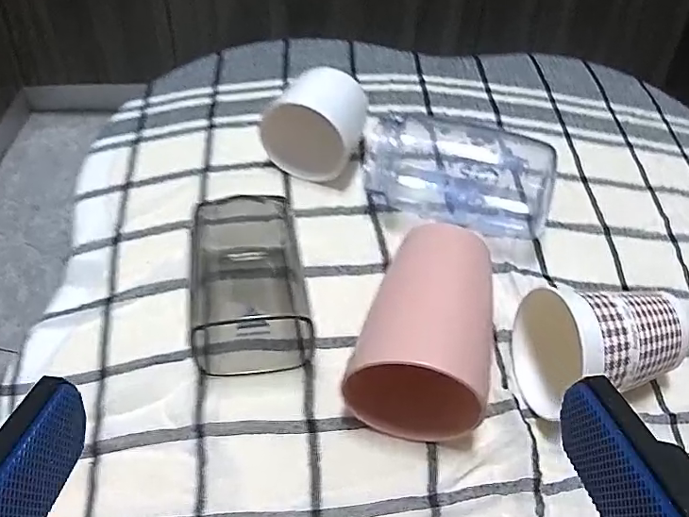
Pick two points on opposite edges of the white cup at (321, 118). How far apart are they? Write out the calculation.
Physical size: about 8.4 cm
Edge pixels: (284, 171), (352, 76)
Apparent size = sqrt((352 - 284)^2 + (171 - 76)^2) = 117 px
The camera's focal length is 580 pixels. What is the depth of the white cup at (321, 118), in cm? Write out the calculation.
Depth = focal length * physical size / apparent size = 580 * 8.4 / 117 = 41.6 cm
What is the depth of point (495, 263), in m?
0.375
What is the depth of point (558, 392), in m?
0.285
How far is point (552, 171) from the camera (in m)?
0.353
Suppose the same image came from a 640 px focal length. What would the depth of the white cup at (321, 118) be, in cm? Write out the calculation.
Depth = focal length * physical size / apparent size = 640 * 8.4 / 117 = 45.9 cm
